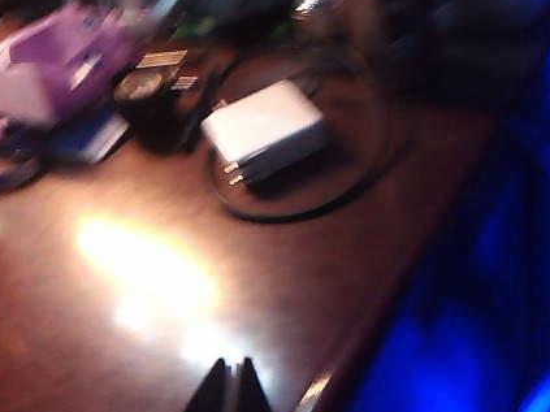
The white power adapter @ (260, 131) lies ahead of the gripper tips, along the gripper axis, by 33.3 cm.
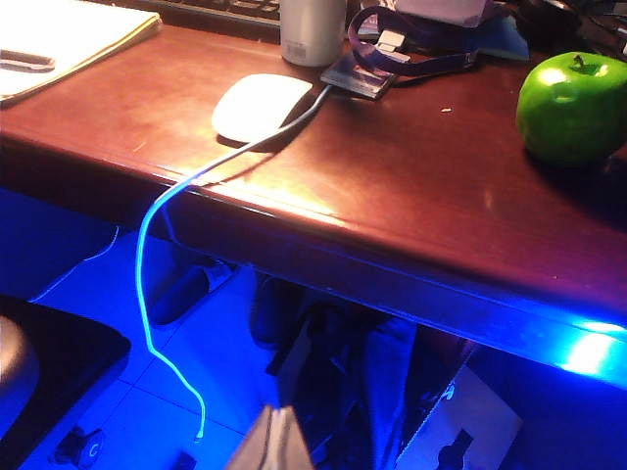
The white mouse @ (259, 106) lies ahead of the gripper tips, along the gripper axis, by 30.9 cm.
